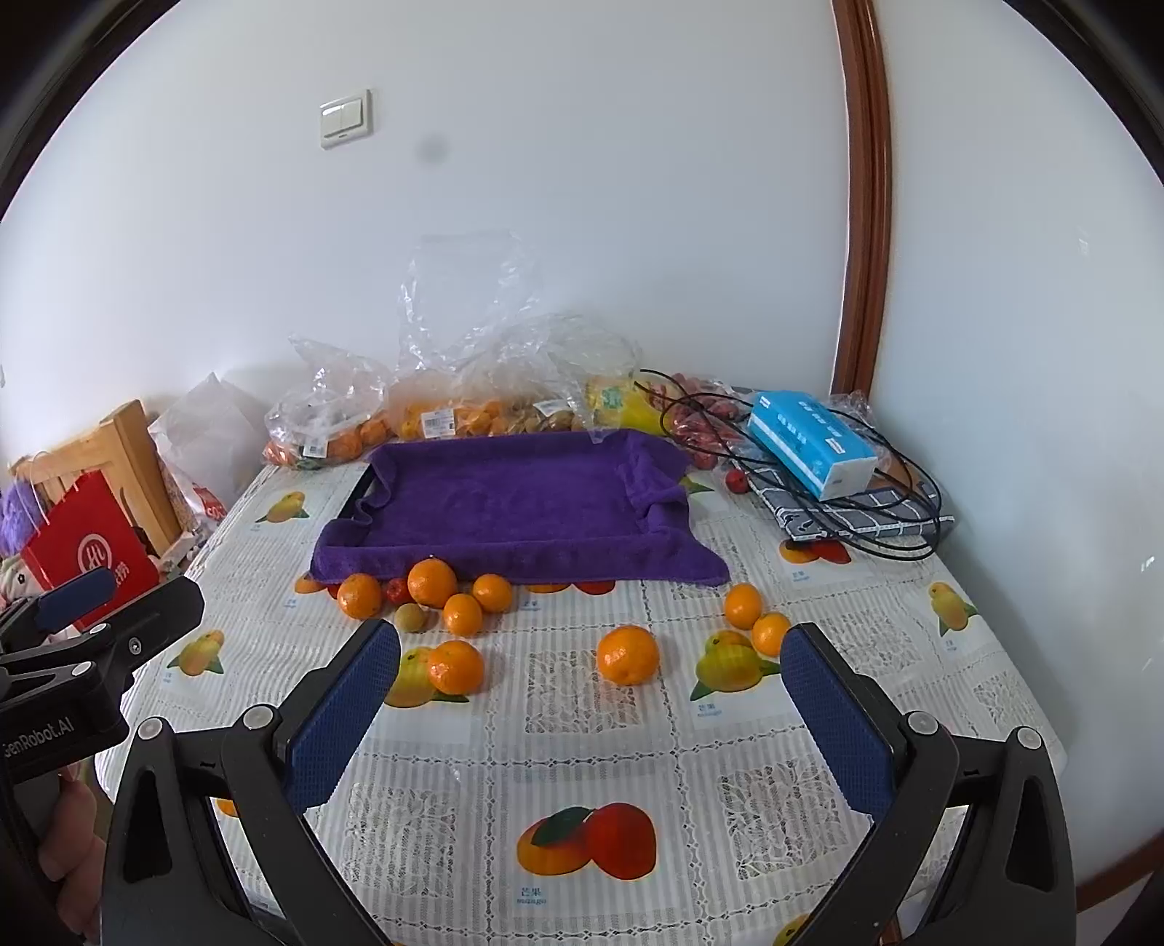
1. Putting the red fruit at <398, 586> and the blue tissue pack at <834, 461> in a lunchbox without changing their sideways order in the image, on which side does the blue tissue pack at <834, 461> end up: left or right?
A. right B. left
A. right
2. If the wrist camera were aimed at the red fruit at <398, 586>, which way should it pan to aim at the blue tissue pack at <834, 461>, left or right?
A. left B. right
B. right
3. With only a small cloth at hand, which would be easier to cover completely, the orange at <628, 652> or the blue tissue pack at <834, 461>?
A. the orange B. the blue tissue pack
A. the orange
